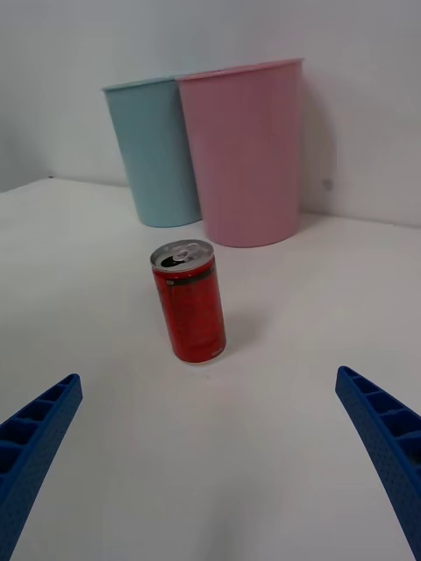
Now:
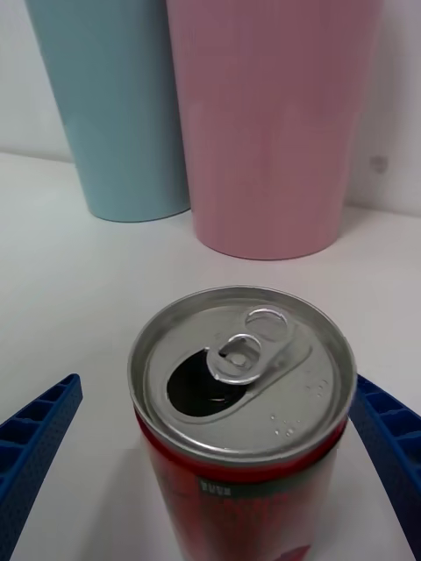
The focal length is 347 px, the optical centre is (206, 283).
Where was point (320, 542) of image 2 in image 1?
[230, 352]
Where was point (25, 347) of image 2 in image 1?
[105, 290]
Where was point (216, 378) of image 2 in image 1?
[175, 260]
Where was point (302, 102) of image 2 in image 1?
[253, 156]
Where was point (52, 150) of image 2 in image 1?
[114, 178]
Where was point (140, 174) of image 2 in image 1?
[170, 196]
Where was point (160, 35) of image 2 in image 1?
[181, 116]
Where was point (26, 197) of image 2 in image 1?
[98, 212]
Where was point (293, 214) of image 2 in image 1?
[257, 218]
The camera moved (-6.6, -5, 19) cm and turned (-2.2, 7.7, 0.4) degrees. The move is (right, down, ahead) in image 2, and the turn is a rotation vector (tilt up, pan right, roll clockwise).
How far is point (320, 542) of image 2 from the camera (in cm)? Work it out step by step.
Match in image 1: (230, 352)
Lens distortion: too large to triangulate
Depth by eye: about 13.4 cm
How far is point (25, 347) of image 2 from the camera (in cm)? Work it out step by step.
Match in image 1: (105, 290)
Lens distortion: small
Without the rotation = (105, 290) rotated by (2.2, -7.7, -0.4) degrees = (52, 278)
Disparity in y = 278 - 347 = -69 px
Pixels from centre = 278 - 283 = -5 px
Depth = (focal length * move down - pixels from centre * move ahead) / disparity = (347 * (-5) - (-5) * 19) / (-69) = (-1735 - (-95)) / (-69) = -1640 / (-69) = 23.8 cm
